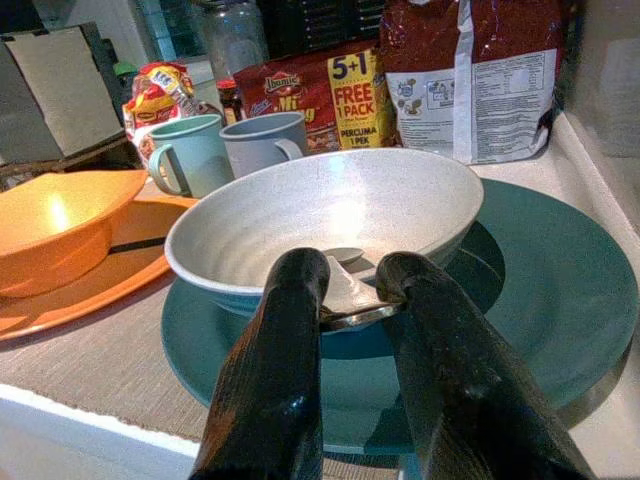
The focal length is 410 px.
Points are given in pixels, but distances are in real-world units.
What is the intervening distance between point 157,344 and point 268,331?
0.191 m

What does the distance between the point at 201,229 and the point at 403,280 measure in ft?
0.536

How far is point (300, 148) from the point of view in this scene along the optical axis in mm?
359

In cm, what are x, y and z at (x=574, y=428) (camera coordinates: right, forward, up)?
(9.0, 14.5, -6.9)

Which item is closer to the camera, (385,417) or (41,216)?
(385,417)

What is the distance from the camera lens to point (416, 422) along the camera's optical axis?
7.4 centimetres

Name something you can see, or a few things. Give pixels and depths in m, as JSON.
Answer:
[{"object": "spoon", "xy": [345, 289], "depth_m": 0.105}]

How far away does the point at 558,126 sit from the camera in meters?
0.356

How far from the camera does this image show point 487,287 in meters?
0.204

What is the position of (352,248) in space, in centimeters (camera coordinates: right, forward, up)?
(1.9, 24.7, -0.8)

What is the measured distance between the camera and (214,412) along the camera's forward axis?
0.198 feet

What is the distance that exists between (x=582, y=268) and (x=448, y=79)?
240 millimetres

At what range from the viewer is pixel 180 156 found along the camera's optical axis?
420 millimetres

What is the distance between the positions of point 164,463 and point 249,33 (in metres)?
0.537

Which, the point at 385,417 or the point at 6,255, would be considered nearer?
the point at 385,417

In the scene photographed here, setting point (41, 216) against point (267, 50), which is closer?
point (41, 216)

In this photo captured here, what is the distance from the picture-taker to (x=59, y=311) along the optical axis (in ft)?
0.887

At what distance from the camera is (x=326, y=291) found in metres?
0.095
